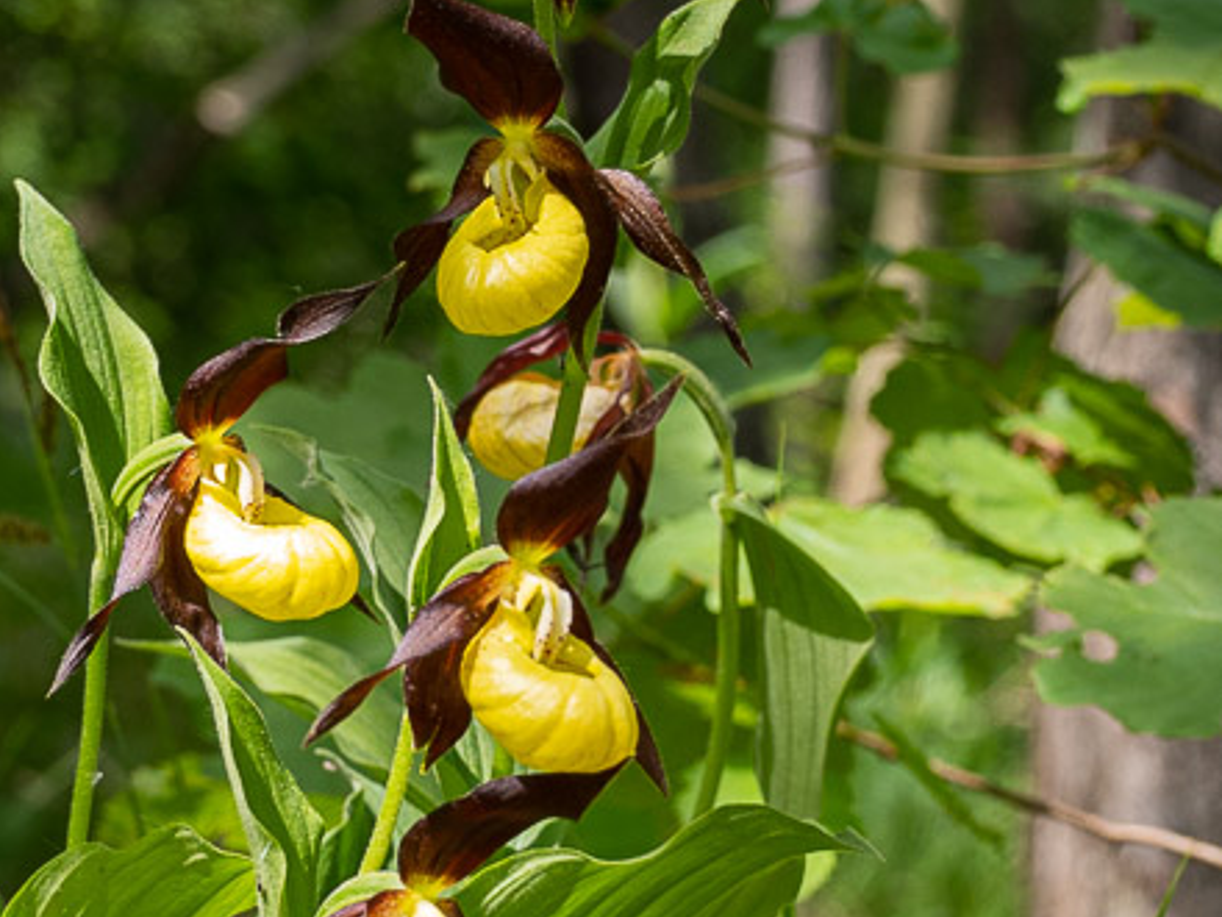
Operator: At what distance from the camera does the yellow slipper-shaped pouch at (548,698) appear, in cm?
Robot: The depth is 45.2cm.
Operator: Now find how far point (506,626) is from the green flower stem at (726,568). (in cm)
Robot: Roughly 14.1cm.
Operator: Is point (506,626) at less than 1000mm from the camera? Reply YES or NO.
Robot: YES.
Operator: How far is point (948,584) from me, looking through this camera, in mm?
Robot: Depth: 750mm.
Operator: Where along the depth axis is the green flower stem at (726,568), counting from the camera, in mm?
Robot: I'd say 593mm.
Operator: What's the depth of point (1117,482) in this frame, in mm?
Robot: Roughly 827mm.
